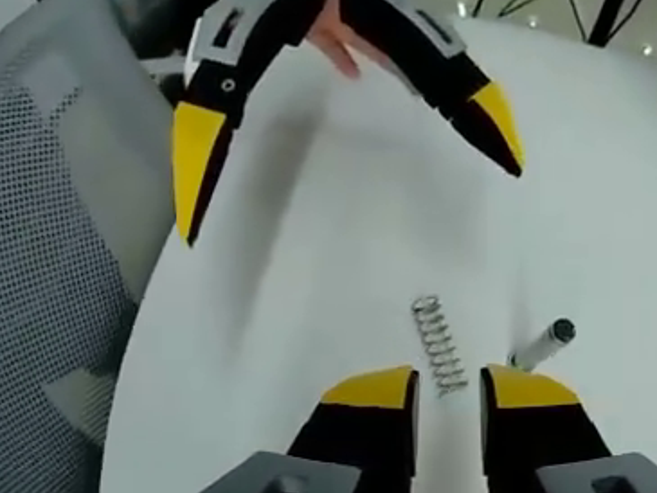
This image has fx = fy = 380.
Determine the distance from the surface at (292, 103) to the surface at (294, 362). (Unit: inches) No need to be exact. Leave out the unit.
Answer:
8
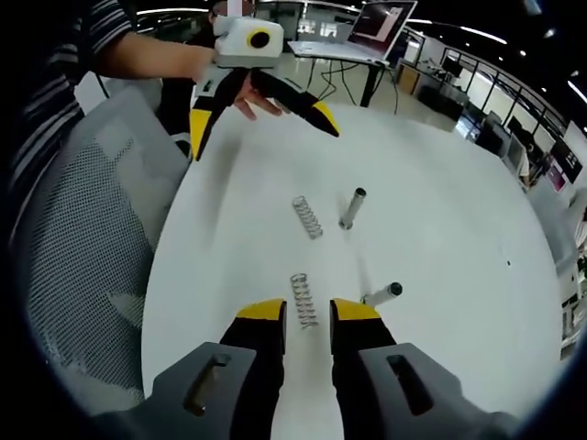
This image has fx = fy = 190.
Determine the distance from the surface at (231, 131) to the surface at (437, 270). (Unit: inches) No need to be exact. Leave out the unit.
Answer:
16
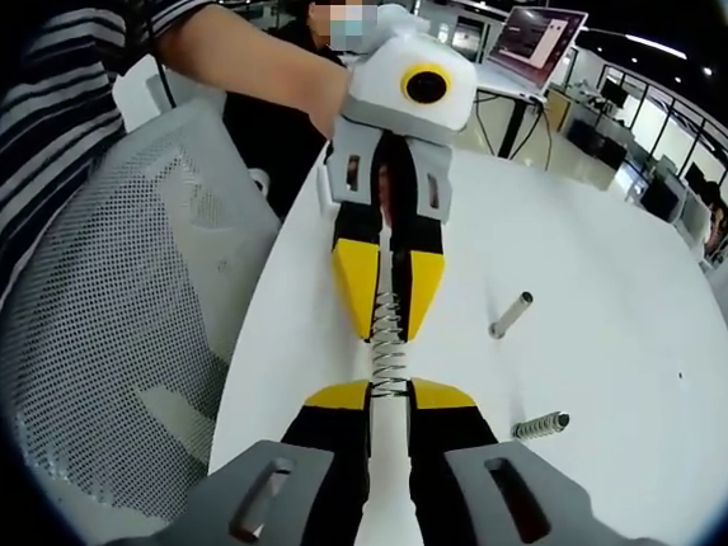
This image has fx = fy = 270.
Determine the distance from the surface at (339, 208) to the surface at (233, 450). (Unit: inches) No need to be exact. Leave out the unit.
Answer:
7
